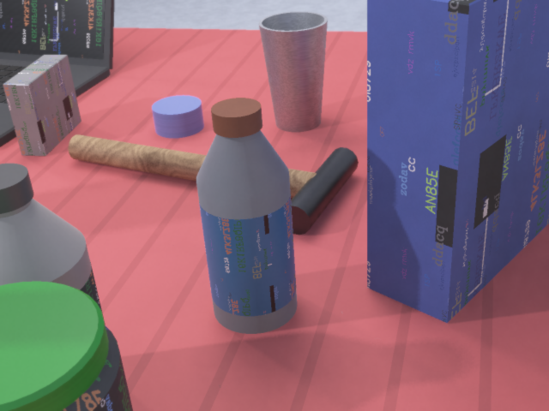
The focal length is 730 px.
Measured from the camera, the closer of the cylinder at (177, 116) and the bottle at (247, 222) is the bottle.
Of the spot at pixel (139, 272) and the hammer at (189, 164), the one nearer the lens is the spot at pixel (139, 272).
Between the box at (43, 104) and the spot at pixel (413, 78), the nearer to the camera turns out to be the spot at pixel (413, 78).
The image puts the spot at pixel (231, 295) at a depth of 47 cm.
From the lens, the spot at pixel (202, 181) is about 45 cm away.
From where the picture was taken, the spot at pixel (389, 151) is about 45 cm away.
